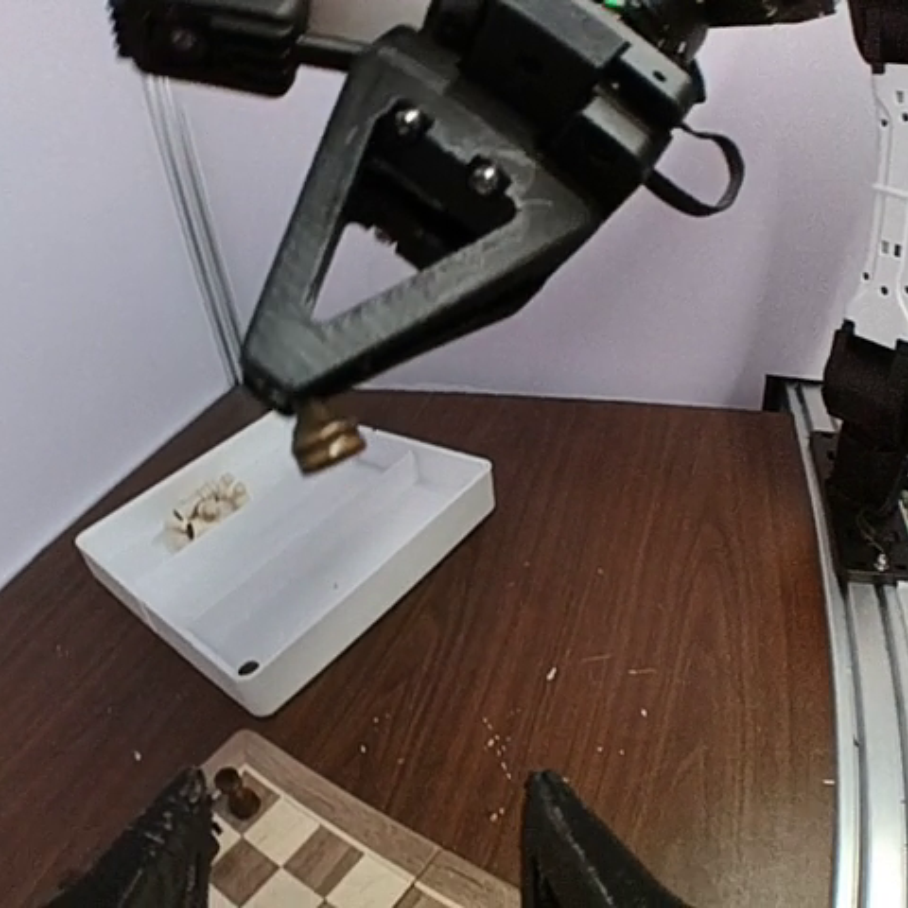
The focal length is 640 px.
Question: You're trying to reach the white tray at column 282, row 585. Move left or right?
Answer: left

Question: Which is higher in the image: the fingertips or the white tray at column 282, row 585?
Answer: the white tray at column 282, row 585

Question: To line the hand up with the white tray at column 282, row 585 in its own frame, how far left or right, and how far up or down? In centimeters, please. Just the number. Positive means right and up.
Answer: (-6.7, -19.5)

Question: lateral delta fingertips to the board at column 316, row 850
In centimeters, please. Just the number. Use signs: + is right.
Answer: -2.5

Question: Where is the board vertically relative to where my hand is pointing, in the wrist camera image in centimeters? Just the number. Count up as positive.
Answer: -19.8

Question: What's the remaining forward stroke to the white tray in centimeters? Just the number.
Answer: 34.7

